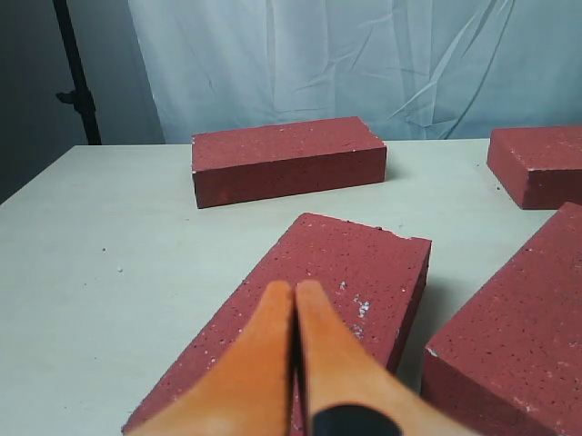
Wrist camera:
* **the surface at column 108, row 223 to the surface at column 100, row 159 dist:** 20.0 cm
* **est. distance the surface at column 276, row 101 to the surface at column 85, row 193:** 32.0 cm
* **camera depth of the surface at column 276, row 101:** 72.7 cm
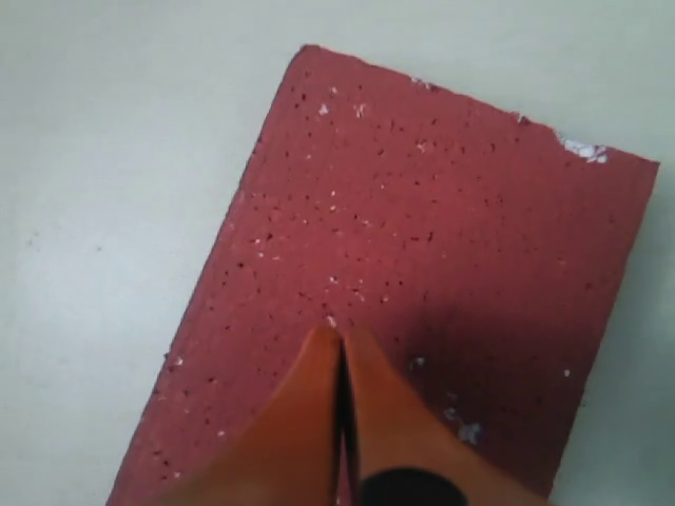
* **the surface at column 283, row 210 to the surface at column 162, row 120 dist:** 8.9 cm
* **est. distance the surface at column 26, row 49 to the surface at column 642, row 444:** 30.0 cm
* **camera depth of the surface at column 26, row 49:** 22.4 cm
